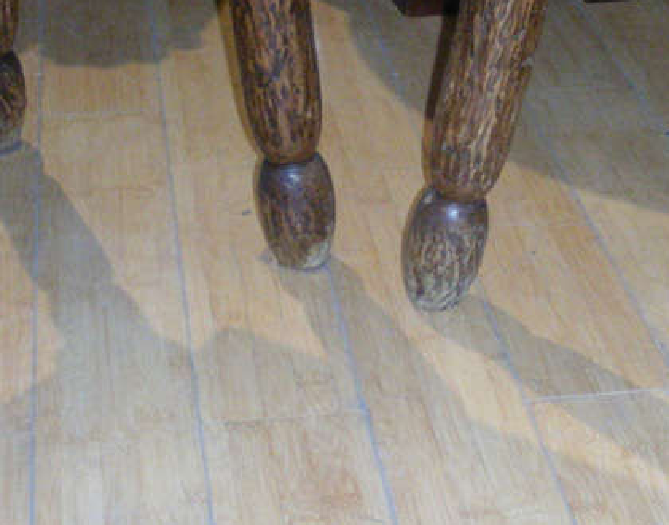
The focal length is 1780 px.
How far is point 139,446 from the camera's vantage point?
112 centimetres

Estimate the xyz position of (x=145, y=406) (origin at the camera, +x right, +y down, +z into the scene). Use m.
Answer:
(-0.12, 0.09, 1.16)

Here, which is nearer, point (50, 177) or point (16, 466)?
point (16, 466)

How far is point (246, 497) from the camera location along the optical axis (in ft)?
3.53

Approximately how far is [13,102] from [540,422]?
21.0 inches

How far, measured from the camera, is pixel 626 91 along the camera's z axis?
5.25 feet

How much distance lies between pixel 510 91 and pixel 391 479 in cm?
26

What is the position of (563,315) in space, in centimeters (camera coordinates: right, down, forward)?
(16, 4, 125)

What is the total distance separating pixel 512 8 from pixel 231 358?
30 centimetres

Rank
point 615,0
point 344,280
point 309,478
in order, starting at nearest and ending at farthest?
1. point 309,478
2. point 344,280
3. point 615,0

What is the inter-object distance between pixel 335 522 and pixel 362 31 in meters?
0.76

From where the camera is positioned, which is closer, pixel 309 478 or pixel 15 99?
pixel 309 478

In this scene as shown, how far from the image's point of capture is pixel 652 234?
136 cm

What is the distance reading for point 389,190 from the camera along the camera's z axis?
1.42 m

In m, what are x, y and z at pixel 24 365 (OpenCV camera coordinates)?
(-0.20, 0.07, 1.19)

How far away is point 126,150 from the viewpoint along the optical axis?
147cm

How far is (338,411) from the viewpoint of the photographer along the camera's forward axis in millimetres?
1153

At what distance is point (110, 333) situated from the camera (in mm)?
1229

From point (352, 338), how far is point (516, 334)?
113 mm

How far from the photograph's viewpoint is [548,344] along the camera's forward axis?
4.01 ft

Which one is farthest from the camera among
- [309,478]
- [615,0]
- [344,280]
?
[615,0]

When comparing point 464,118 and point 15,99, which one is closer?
point 464,118

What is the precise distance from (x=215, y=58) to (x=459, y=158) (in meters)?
0.54
